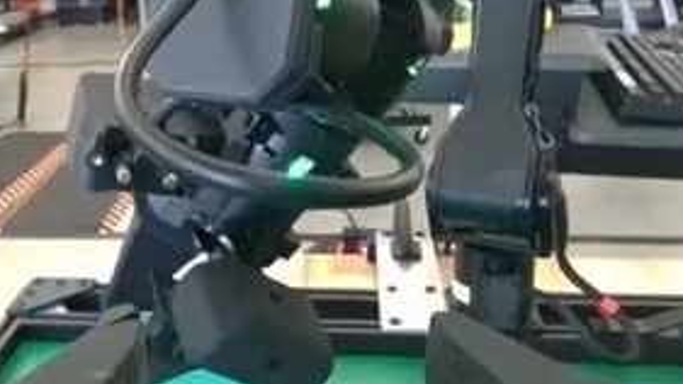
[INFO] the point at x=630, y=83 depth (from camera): 0.931 m
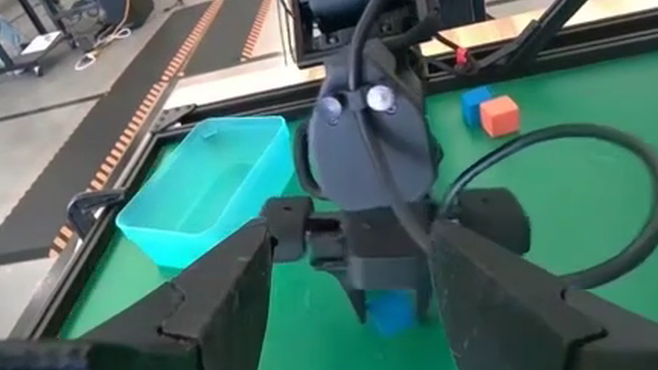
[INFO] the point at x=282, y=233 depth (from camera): 0.342 m
